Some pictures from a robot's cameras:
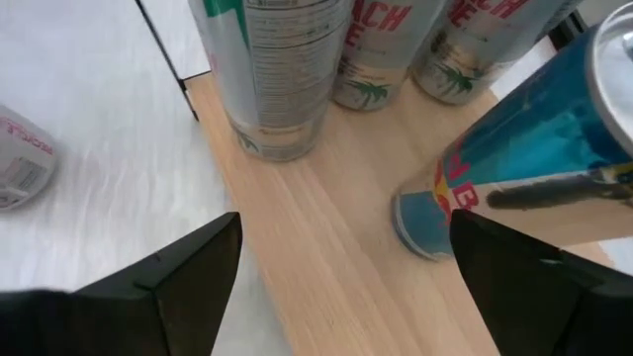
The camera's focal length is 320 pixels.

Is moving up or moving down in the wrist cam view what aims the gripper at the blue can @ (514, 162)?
Up
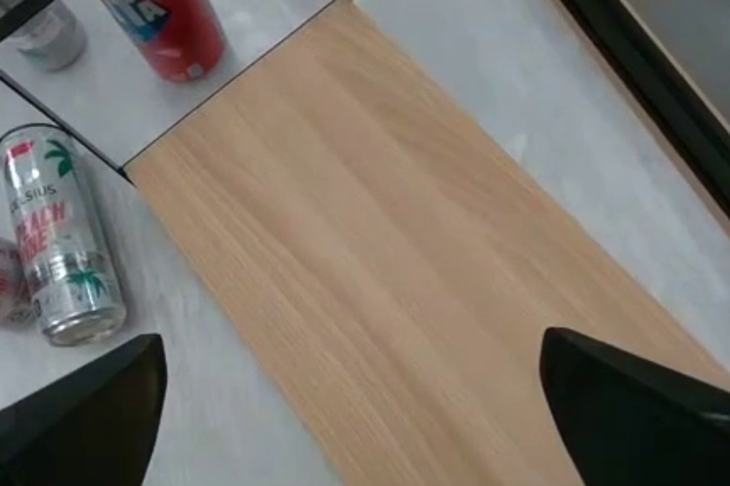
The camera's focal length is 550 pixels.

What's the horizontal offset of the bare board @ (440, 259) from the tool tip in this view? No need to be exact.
8 cm right
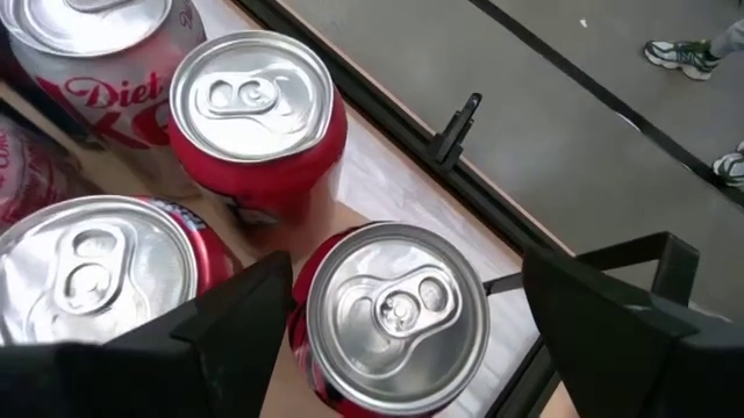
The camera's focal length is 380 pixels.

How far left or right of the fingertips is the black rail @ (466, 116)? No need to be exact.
7 cm right
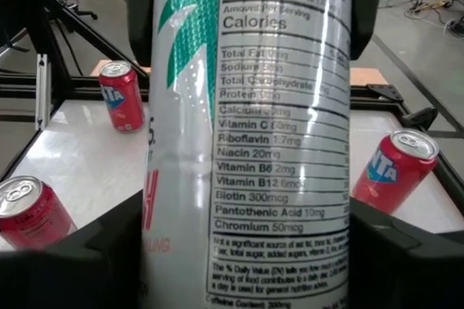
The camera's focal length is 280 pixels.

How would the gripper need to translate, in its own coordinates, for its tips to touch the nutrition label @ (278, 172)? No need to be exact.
1 cm right; 3 cm up; 4 cm back
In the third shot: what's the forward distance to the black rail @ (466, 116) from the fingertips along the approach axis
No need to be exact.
22 cm
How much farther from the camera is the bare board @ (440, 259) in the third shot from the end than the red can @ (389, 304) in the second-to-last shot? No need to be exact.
22 cm
